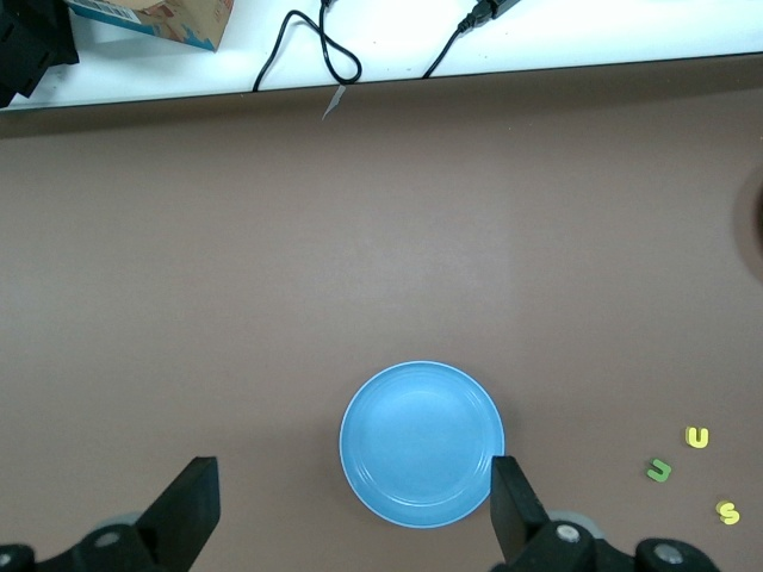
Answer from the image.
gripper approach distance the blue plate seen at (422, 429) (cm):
39.8
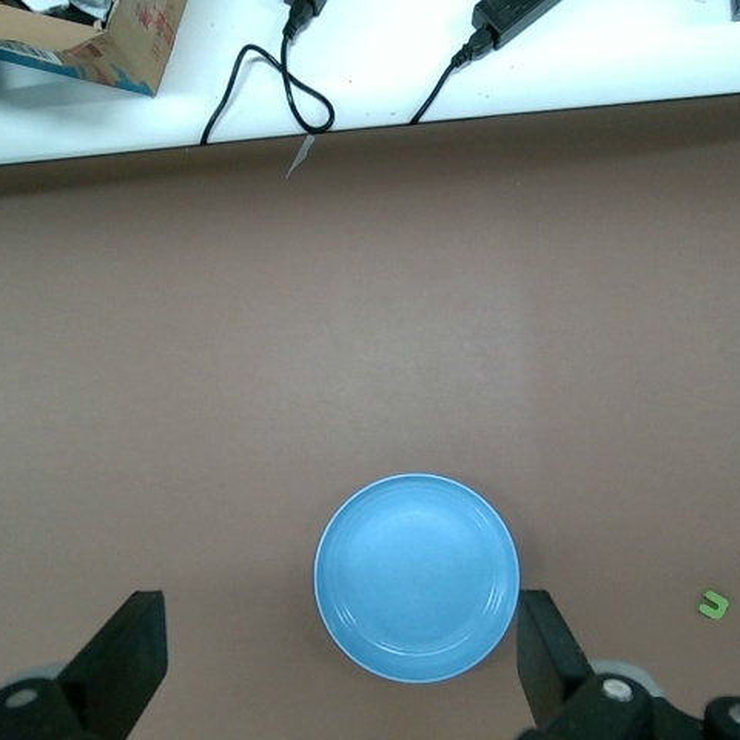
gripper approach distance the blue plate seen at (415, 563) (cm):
41.8
